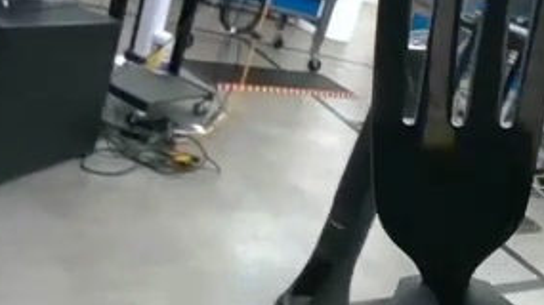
3D dist the dark fork at (464, 134) to the surface at (247, 250): 2.27 m
the dark fork at (464, 134) range from camera: 0.09 m
the surface at (96, 113) depth estimate: 2.64 m
the surface at (125, 180) vs the surface at (386, 201) nearer camera: The surface at (386, 201)
the surface at (483, 170) vs the surface at (33, 142) closest: The surface at (483, 170)
distance from camera to the surface at (247, 250): 2.33 m
depth at the surface at (44, 252): 2.00 m
3D distance between the surface at (483, 170) and the surface at (44, 252): 2.05 m
